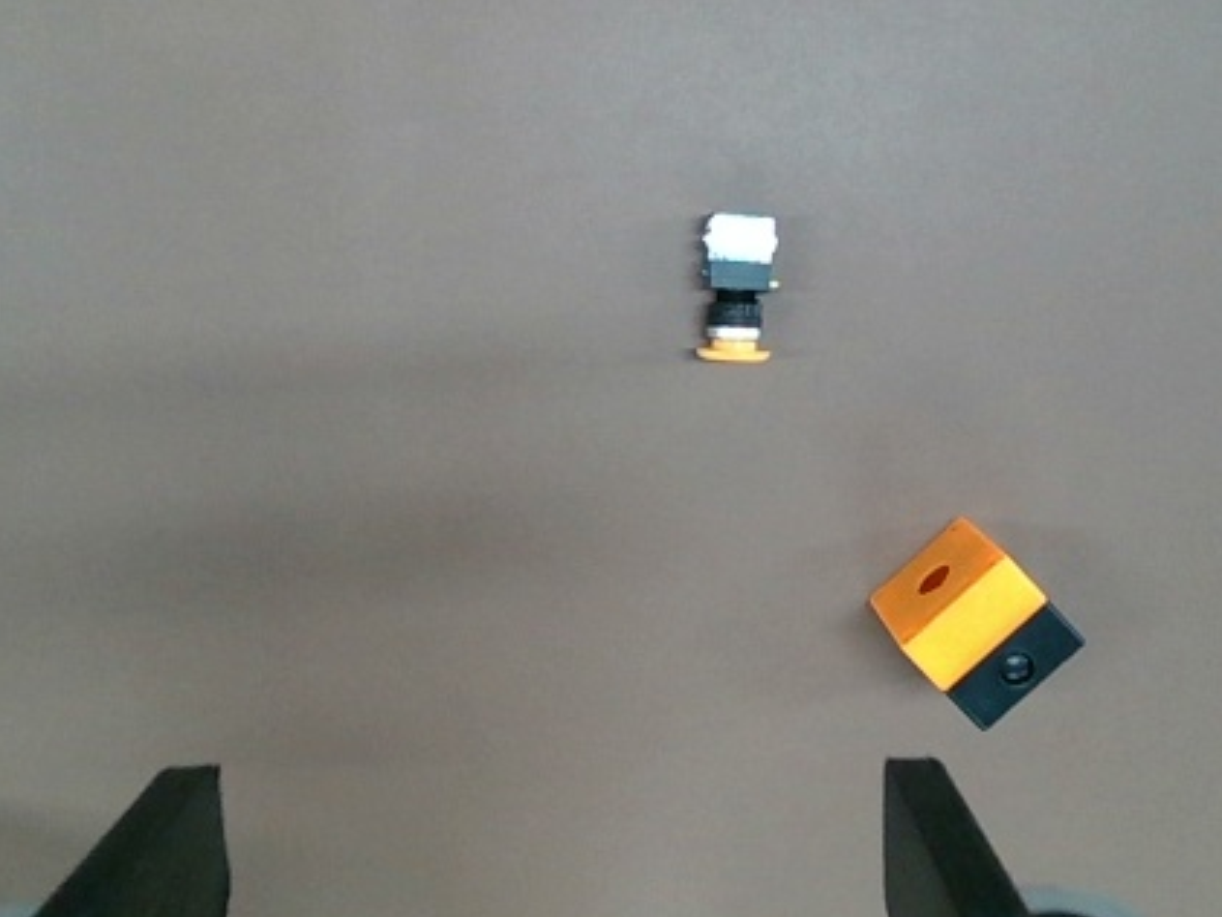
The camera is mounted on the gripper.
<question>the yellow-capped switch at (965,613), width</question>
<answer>0.091m</answer>
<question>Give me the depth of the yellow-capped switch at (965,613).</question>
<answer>0.562m</answer>
